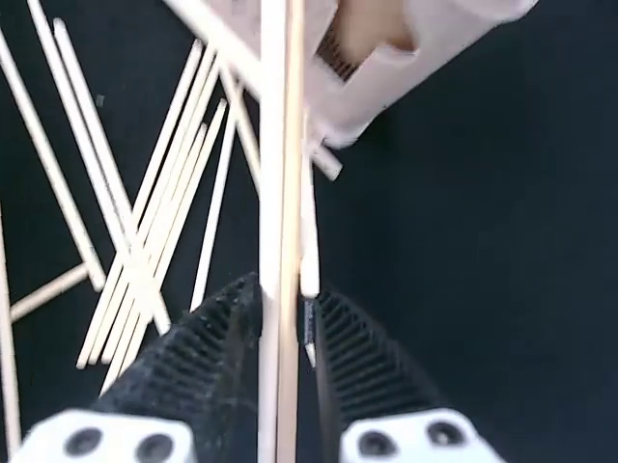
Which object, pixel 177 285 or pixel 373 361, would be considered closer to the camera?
pixel 373 361

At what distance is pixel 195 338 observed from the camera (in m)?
0.101

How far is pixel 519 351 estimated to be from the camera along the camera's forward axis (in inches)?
11.80

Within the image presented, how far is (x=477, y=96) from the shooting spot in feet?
0.980

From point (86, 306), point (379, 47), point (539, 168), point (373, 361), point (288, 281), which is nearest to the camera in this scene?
point (373, 361)

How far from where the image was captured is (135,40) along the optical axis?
0.256 m

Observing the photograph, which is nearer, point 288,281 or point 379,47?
point 288,281

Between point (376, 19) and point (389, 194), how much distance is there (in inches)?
5.20

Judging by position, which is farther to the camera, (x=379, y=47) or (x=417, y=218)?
(x=417, y=218)

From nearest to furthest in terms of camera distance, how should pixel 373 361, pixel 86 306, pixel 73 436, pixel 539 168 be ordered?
pixel 73 436, pixel 373 361, pixel 86 306, pixel 539 168

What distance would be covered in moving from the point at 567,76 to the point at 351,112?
0.614 feet

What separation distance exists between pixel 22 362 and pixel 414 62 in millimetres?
251

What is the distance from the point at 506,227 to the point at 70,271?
0.275m

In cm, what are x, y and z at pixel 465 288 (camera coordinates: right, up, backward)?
(10.8, -4.3, -29.3)

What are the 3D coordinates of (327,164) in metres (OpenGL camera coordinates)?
(0.015, 0.038, -0.276)

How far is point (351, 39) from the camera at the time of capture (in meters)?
0.189

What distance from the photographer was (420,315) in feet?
0.942

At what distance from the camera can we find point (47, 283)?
0.802 feet

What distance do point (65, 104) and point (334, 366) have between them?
22.9cm

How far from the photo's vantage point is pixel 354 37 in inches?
7.33

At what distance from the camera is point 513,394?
29.8cm

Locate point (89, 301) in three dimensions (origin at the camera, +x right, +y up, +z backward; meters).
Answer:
(-0.121, -0.043, -0.248)

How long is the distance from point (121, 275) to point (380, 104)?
0.562 feet
